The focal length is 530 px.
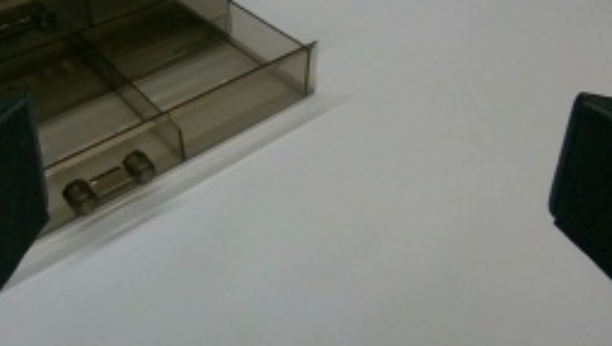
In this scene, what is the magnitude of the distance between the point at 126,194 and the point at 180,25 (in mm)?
121

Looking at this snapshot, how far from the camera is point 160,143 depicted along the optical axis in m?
0.216

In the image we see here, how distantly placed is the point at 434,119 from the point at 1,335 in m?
0.204

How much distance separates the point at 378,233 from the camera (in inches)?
8.20

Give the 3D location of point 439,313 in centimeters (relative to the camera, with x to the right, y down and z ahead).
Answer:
(4.4, 4.6, 18.3)

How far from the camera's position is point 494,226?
8.37 inches

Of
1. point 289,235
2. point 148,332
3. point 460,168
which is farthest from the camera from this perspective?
point 460,168

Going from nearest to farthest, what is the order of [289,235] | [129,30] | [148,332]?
[148,332]
[289,235]
[129,30]

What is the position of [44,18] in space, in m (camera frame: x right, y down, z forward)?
(-0.118, -0.070, 0.222)

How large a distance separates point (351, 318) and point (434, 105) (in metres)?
0.132

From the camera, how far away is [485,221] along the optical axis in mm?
215

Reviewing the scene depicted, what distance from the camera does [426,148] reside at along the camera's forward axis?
246 millimetres

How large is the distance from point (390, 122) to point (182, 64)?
11.8cm

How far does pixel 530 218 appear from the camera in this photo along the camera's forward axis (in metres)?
0.216

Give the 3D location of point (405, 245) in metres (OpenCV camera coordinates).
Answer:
(0.037, 0.027, 0.205)

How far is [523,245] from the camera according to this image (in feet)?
0.674

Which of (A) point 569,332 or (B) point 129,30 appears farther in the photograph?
(B) point 129,30

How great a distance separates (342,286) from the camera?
19.0 centimetres

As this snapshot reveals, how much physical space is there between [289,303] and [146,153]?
0.085m

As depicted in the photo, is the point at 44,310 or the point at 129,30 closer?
the point at 44,310

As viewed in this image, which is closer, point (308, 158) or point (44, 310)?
point (44, 310)

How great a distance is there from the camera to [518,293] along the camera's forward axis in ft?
0.624
